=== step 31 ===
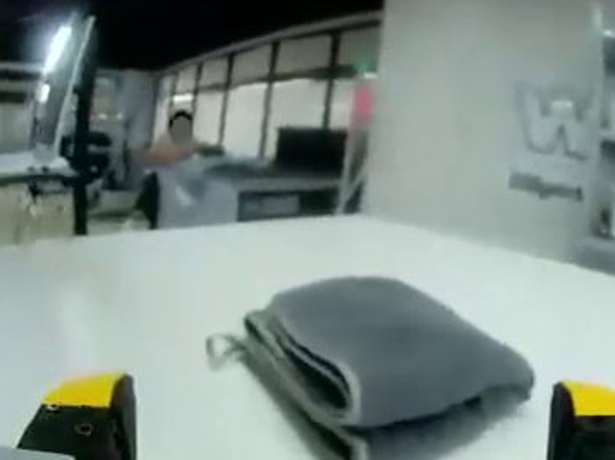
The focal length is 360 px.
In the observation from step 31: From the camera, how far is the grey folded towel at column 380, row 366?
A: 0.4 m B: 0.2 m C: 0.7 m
B
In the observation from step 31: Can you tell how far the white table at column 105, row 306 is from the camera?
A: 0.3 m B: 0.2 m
A
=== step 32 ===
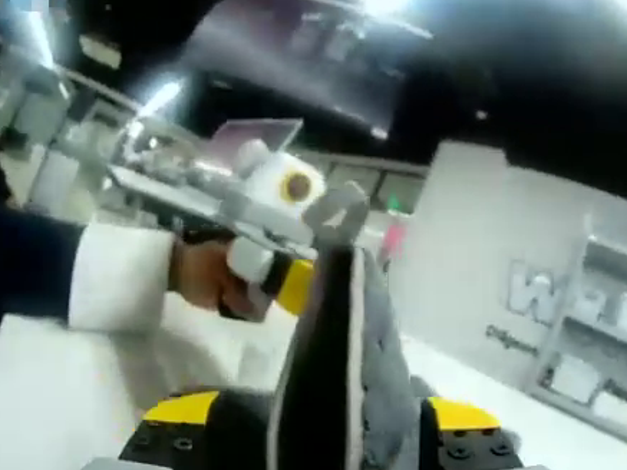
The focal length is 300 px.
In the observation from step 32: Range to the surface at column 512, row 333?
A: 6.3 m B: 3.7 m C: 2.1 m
C
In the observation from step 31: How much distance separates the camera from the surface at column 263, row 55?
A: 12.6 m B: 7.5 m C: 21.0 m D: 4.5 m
D
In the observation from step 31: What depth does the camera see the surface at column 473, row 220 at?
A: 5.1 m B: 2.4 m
B
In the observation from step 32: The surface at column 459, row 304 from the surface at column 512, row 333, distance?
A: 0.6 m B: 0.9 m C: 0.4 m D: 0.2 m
A
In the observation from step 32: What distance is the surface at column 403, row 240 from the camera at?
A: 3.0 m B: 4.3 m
A
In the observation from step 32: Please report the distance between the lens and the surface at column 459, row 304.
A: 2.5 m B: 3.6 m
A
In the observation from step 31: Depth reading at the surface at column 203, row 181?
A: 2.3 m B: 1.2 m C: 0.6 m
A
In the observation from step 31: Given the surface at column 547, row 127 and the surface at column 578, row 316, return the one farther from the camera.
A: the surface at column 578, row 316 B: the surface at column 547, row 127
B
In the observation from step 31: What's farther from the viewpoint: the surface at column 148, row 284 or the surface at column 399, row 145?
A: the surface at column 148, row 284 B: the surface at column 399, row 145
B
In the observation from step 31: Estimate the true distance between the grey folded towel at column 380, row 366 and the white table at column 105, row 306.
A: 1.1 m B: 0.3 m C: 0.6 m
B
